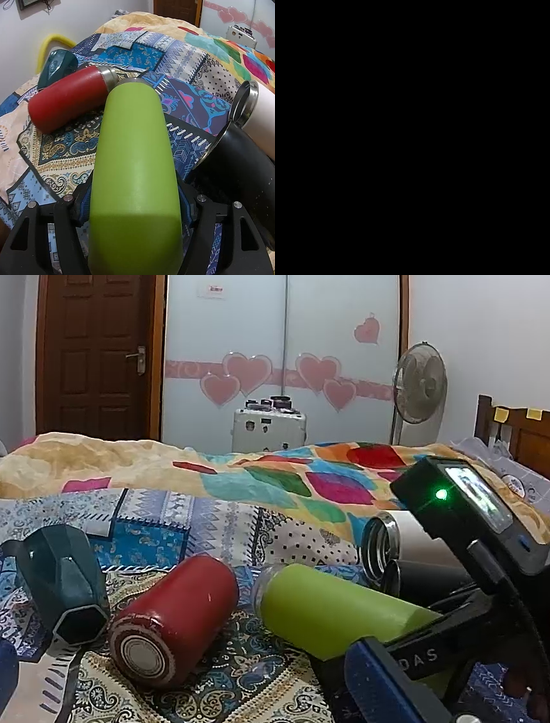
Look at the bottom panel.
**Question:** How far into the scene is the green cup at (329,608), counting from the camera?
**Answer:** approx. 0.27 m

**Question:** From where the camera is, is the fan at (418,384) the more distant one compared to the dark teal cup at (67,588)?
**Answer:** yes

**Question:** How far does the camera sit from the red cup at (176,621)?
**Answer:** approx. 0.23 m

**Question:** Which would the camera see as farther away: pixel (96,283) or pixel (262,498)?
**Answer:** pixel (96,283)

